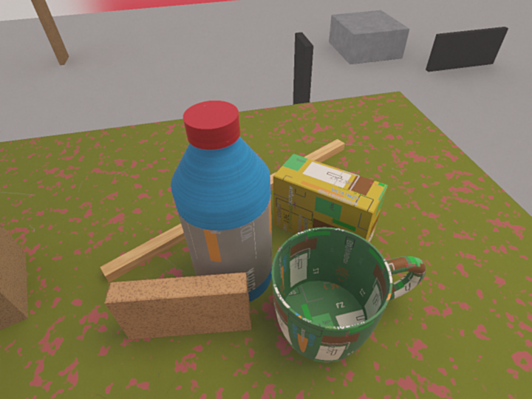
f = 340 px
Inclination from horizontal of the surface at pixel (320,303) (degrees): 0 deg
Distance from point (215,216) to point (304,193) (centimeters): 10.0 cm
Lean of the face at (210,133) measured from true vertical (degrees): 0 deg
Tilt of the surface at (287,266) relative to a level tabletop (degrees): 86 deg
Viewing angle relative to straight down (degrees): 46 deg
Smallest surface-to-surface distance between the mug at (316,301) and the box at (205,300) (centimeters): 1.6 cm
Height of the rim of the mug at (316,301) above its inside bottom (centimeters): 5.8 cm
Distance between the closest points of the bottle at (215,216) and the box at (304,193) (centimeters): 2.9 cm
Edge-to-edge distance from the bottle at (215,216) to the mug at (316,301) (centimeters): 1.3 cm
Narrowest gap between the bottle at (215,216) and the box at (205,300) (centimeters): 0.6 cm
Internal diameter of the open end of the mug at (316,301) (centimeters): 7.1 cm
